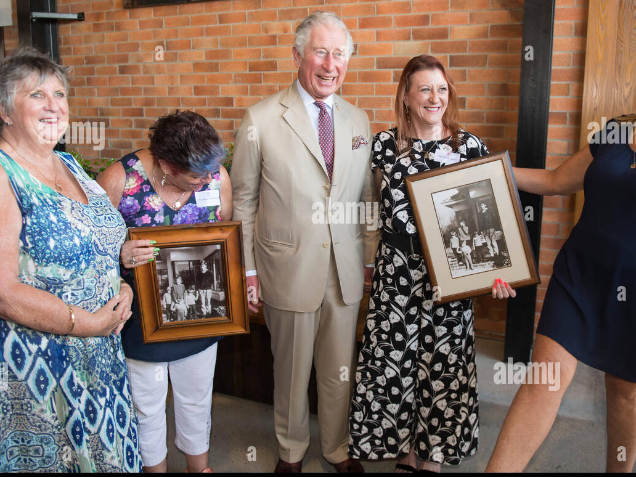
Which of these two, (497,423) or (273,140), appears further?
(497,423)

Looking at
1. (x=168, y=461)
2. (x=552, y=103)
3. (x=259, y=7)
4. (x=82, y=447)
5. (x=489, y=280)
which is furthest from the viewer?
(x=259, y=7)

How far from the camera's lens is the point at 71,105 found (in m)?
5.16

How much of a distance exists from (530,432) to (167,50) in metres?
3.94

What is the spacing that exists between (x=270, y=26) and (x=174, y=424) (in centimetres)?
281

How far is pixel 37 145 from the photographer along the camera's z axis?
168cm

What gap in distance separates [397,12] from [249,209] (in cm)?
207

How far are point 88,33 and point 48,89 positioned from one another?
3.75 metres

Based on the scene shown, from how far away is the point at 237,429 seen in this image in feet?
9.86

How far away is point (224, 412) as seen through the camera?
10.5 feet

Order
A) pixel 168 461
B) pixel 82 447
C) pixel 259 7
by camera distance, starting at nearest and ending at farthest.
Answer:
pixel 82 447 < pixel 168 461 < pixel 259 7

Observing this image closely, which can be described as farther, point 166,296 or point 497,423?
point 497,423

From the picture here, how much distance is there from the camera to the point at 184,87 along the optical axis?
4.55m

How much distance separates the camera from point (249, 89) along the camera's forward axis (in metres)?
4.27

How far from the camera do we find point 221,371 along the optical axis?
132 inches

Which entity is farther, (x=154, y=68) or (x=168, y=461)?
(x=154, y=68)

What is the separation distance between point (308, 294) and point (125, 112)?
3.35 meters

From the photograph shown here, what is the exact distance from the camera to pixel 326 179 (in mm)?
2255

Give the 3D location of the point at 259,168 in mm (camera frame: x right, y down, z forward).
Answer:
(-237, -287, 2294)

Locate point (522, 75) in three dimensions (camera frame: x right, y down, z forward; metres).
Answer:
(1.17, -0.93, 3.12)

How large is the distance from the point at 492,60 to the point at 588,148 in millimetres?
1457

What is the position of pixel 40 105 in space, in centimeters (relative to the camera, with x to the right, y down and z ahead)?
(-81, -39, 166)

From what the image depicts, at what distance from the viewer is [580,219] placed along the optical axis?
2040 millimetres
